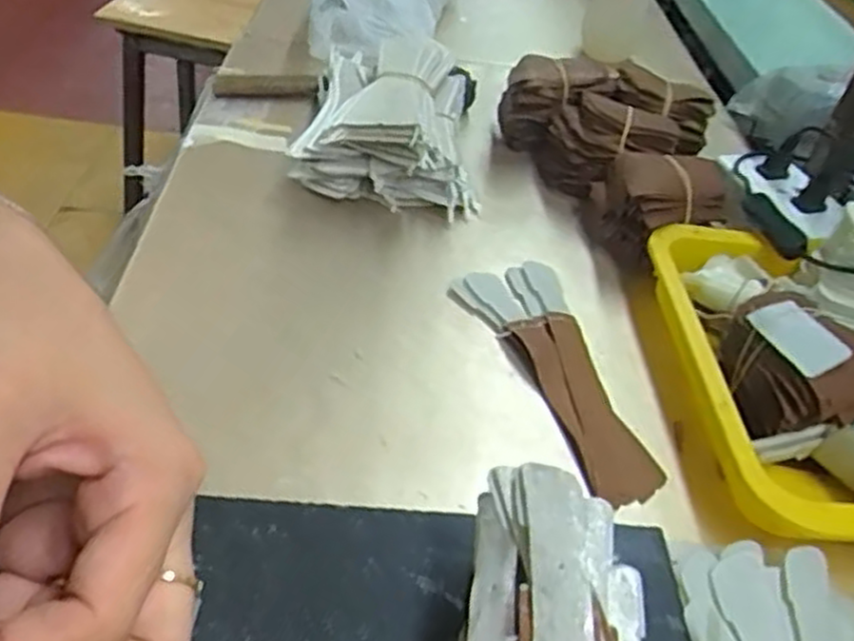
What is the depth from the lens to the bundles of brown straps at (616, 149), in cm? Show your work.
Edge pixels: (497, 114), (715, 114)
Actual size across the line of sight ≈ 18.7 cm
Apparent size = 715 - 497 = 218 px
Focal length ≈ 750 px
Distance = focal length · actual size / apparent size = 750 · 18.7 / 218 = 64.3 cm
